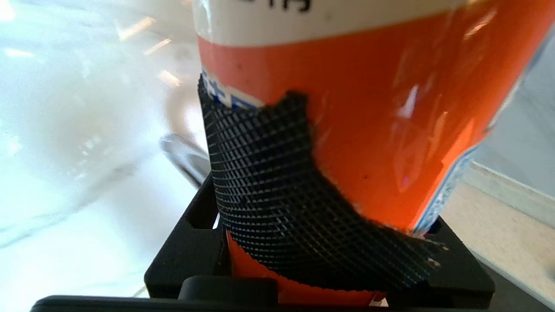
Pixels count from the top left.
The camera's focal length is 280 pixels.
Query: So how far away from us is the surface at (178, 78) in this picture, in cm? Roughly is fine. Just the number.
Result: 38
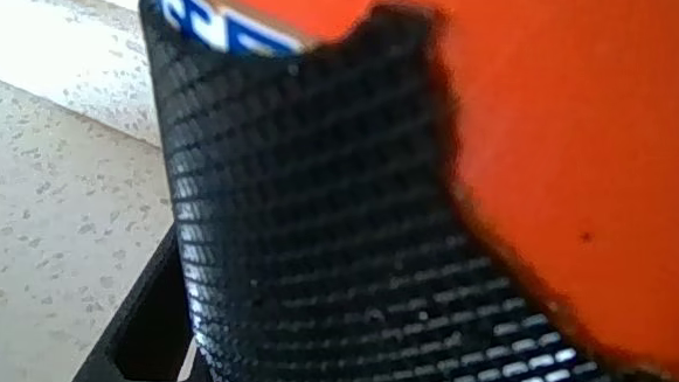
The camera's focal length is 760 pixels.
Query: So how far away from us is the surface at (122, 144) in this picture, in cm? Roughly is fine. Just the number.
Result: 26
